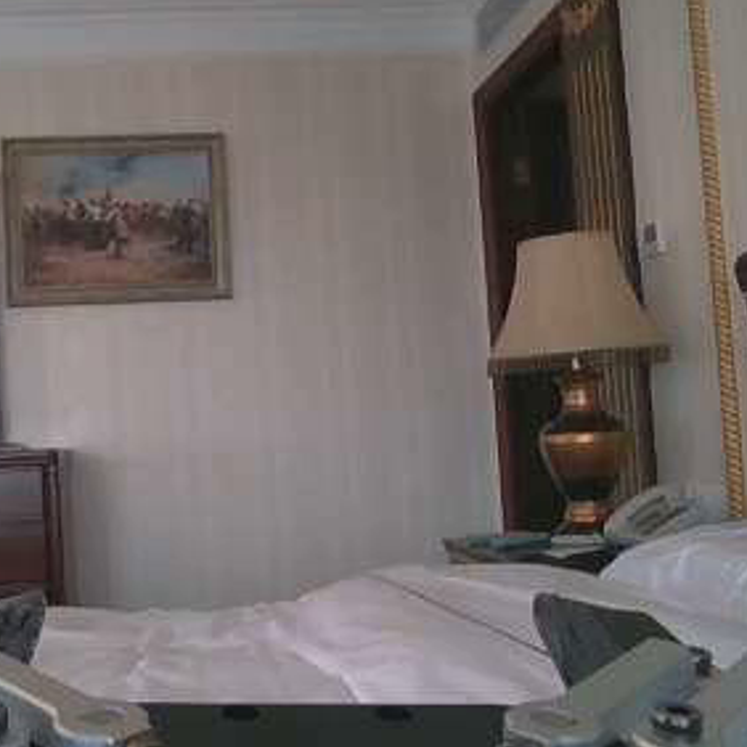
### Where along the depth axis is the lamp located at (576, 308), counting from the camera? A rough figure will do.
2.4 m

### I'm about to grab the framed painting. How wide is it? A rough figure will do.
0.8 m

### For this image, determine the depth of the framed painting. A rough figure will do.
3.8 m

